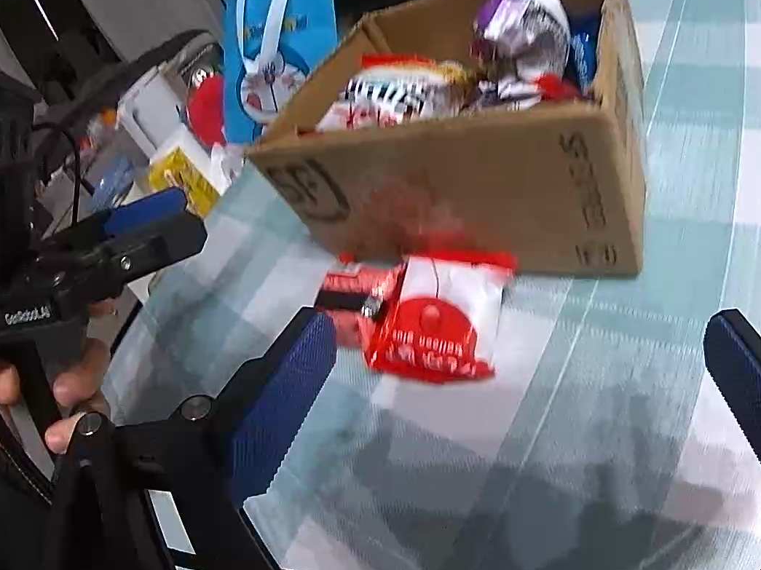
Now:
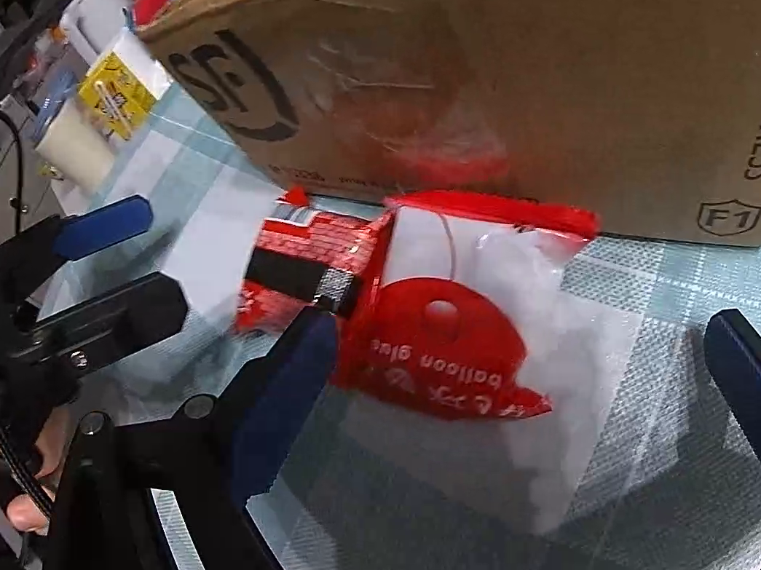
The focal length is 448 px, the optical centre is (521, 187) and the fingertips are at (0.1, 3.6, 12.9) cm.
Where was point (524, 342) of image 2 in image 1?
[475, 329]
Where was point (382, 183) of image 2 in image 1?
[400, 246]
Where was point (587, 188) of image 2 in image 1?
[510, 242]
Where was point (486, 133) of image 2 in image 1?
[455, 216]
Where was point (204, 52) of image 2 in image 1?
[293, 168]
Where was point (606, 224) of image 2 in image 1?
[527, 263]
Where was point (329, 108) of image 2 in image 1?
[368, 203]
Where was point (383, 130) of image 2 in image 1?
[399, 216]
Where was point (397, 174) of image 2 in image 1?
[408, 240]
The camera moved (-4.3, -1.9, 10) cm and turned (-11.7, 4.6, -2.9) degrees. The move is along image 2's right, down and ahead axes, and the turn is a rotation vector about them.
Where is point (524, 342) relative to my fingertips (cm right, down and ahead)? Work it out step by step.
Match in image 1: (475, 329)
Lens distortion: small
Without the rotation = (475, 329) rotated by (11.7, -4.6, 2.9) degrees = (436, 231)
Disparity in y = 231 − 342 = -111 px
Pixels from centre = 231 − 187 = 44 px
Depth = (focal length × move down − pixels from centre × move ahead) ÷ disparity = (448 × (-1.9) − 44 × 10) ÷ (-111) = (-851.2 − 440) ÷ (-111) = -1291.2 ÷ (-111) = 11.6 cm
Right of the camera ≈ 0.1 cm
Down from the camera ≈ 4.2 cm
From the fingertips = (right, down, depth) − fingertips = (0.1, 4.2, 11.6) − (0.1, 3.6, 12.9) = (0.0, 0.6, -1.3) cm
Between the fingers? yes
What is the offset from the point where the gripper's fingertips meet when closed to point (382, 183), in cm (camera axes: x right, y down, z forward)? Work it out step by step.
Match in image 1: (400, 246)
Lens distortion: too large to triangulate
Estimated depth ≈ 16.0 cm
Right of the camera = (x − centre x) × depth ÷ focal length = (382 − 521) × 16.0 ÷ 448 = -5.0 cm
Down from the camera = (y − centre y) × depth ÷ focal length = (183 − 187) × 16.0 ÷ 448 = -0.1 cm
From the fingertips = (right, down, depth) − fingertips = (-5.0, -0.1, 16.0) − (0.1, 3.6, 12.9) = (-5.1, -3.7, 3.1) cm
Between the fingers? no
